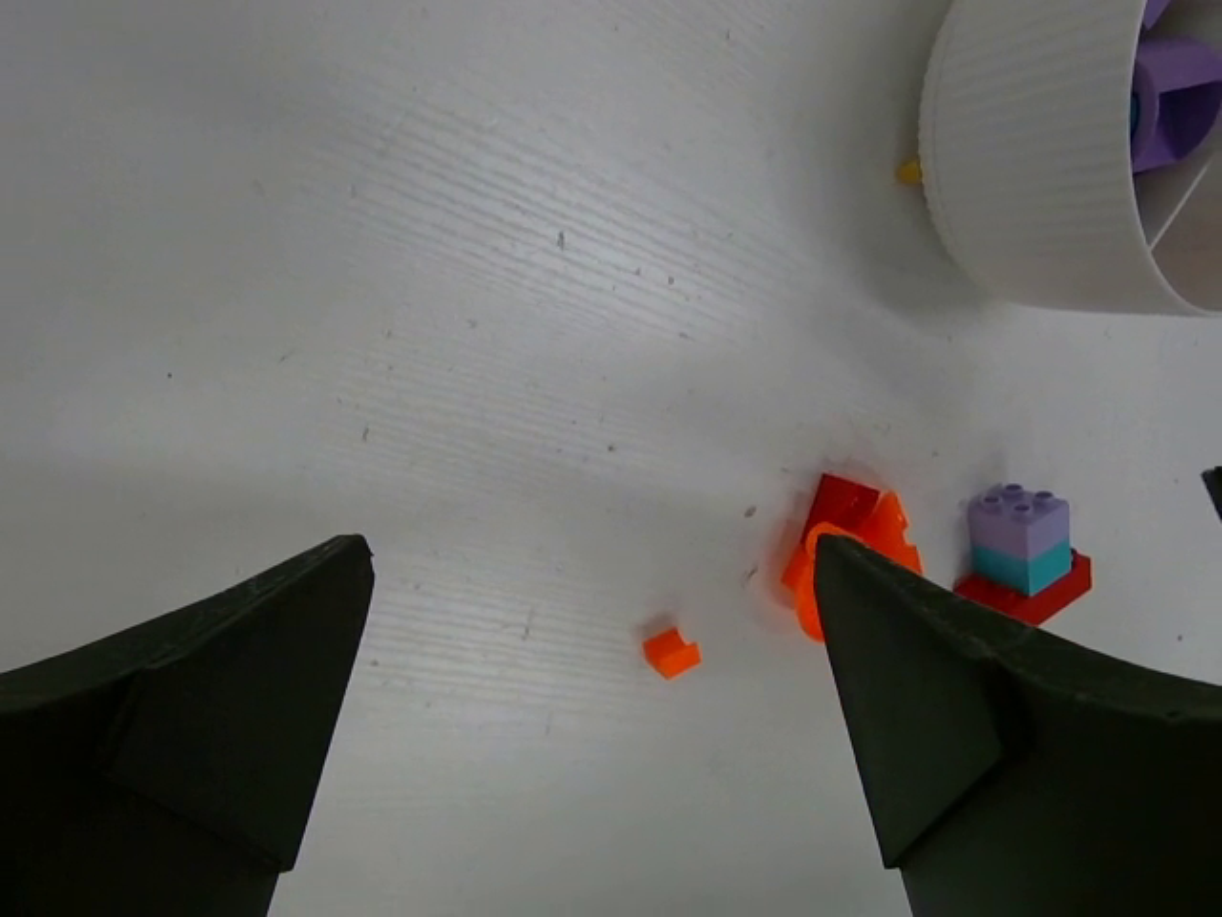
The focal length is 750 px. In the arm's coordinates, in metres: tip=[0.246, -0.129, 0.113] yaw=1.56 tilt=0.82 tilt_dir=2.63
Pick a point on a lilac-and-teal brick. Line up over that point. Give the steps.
Lilac-and-teal brick: at (1016, 520)
Spot straight below the gripper: (448, 465)
Gap right in the picture: about 0.260 m
Gap up in the picture: about -0.046 m
Picture right, in the arm's axes = (cos(yaw), sin(yaw)) = (cos(1.56), sin(1.56)) = (0.011, 1.000)
Picture up, in the arm's axes = (-sin(yaw), cos(yaw)) = (-1.000, 0.011)
Move = gap right * picture right + gap up * picture up = 0.260 * (0.011, 1.000) + (-0.046) * (-1.000, 0.011) = (0.049, 0.259) m
Target = tip + move = (0.246, -0.129) + (0.049, 0.259) = (0.295, 0.130) m
Distance to move = sqrt(0.049^2 + 0.259^2) = 0.264 m
Lined up before moving (within 0.02 m)? 0.264 >= 0.02, so no
